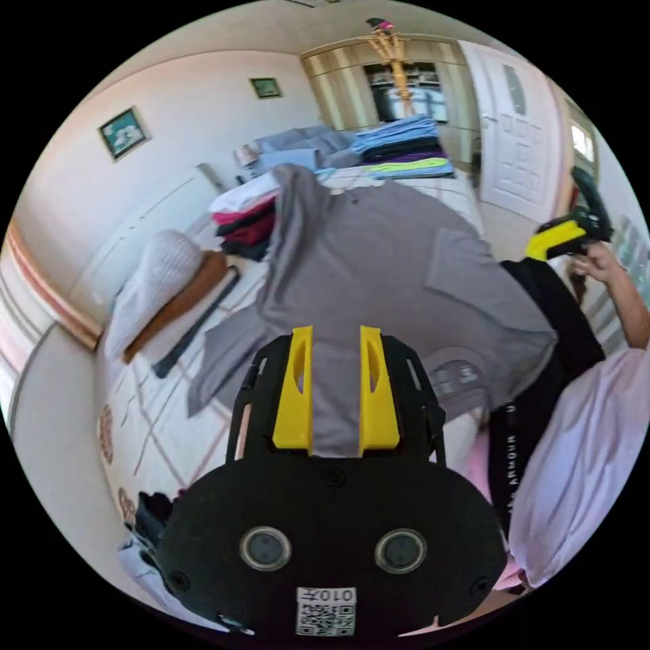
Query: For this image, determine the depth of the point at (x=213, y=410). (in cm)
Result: 31.6
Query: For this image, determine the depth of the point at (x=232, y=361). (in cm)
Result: 35.8
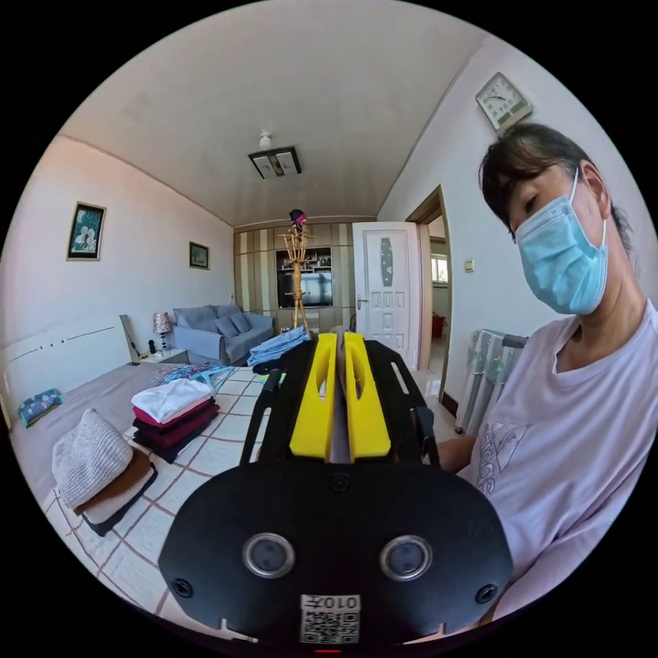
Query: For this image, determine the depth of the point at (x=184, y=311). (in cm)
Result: 230.3
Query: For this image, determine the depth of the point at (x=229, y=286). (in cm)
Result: 384.2
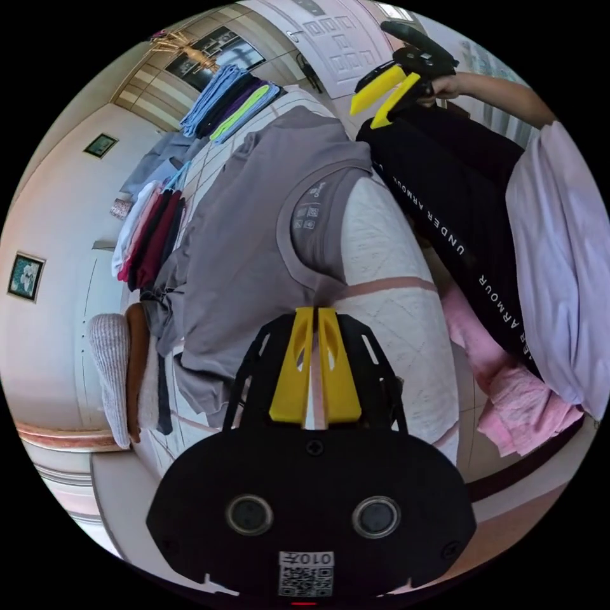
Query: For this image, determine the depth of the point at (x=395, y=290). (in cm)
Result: 18.2
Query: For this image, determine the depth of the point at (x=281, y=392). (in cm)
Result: 7.0
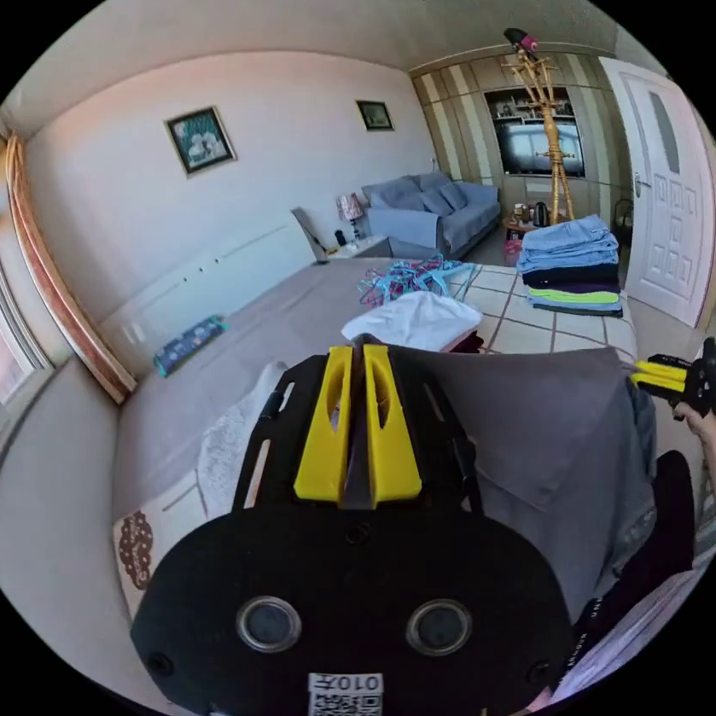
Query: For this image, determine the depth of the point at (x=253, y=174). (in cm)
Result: 156.9
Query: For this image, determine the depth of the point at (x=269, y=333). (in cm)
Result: 125.4
